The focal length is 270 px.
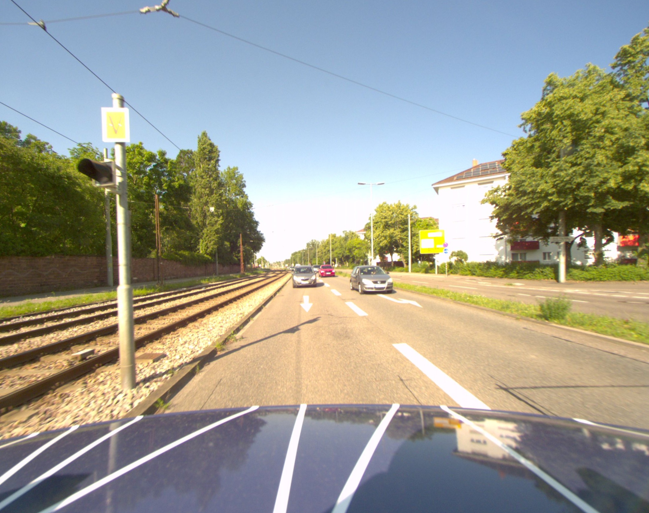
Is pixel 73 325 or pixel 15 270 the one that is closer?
pixel 73 325

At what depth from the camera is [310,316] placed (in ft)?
29.3

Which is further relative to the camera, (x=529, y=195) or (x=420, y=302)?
(x=529, y=195)

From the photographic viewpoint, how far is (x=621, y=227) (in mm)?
21898

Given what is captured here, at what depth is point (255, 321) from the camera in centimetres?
819

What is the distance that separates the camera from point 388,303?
11309 mm

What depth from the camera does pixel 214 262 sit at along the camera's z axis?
43891 millimetres

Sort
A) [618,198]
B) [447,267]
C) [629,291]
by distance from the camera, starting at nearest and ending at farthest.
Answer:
[629,291] < [618,198] < [447,267]

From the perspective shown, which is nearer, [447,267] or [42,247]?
[42,247]

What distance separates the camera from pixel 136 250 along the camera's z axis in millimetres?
23512

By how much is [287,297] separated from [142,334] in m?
8.26

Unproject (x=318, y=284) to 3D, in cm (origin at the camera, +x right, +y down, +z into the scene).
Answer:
(-63, 232, 2228)

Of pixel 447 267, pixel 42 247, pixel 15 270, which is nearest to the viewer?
pixel 15 270

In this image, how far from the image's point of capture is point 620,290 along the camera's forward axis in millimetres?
16784

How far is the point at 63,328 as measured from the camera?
290 inches

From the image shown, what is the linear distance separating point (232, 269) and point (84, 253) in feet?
125

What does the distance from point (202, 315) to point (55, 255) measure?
44.2 ft

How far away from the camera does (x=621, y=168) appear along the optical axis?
16.5 m

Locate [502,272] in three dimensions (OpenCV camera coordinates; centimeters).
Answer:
(1593, 152, 2602)

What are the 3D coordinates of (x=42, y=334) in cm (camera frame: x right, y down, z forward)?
(-759, 209, 666)

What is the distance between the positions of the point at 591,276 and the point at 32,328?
2847 centimetres

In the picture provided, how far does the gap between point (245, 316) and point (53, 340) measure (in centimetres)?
477

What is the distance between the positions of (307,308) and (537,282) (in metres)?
19.6
